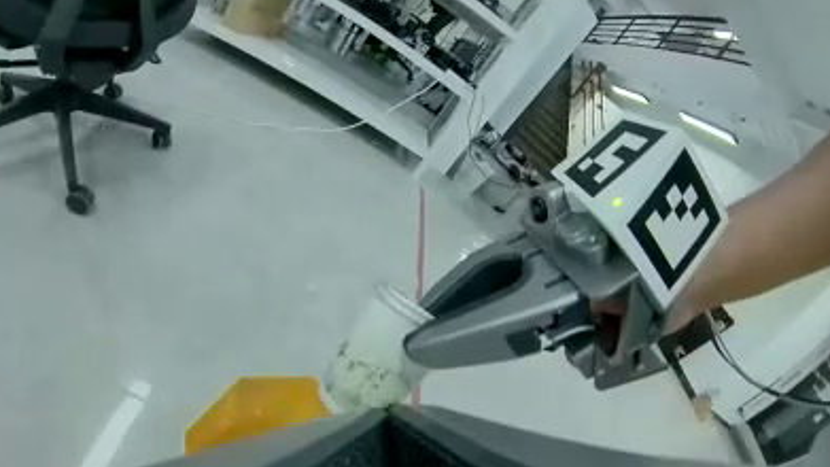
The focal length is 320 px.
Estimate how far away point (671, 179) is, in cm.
12.7
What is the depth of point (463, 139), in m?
2.06
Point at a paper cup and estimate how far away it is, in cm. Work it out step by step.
Location: (372, 370)
Edges: (349, 340), (419, 383)
Span in the image = √((419 - 349)² + (383 - 340)²) = 82 px
True span ≈ 5.7 cm
Distance = focal length × true span / span in the image = 320 × 5.7 / 82 = 22.2 cm
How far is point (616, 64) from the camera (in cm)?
469.3
